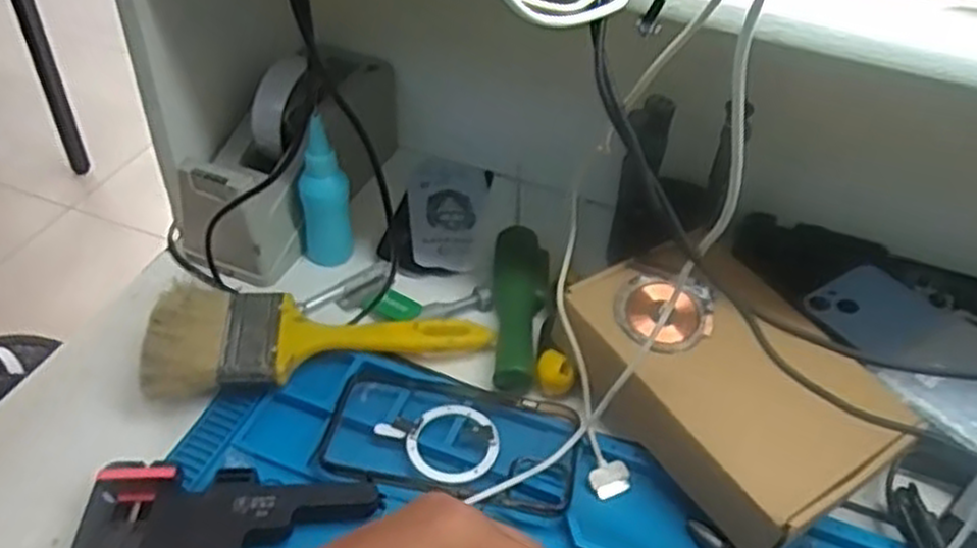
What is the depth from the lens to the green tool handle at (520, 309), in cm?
57.8
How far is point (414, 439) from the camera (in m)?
0.49
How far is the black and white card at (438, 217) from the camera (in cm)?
66.7
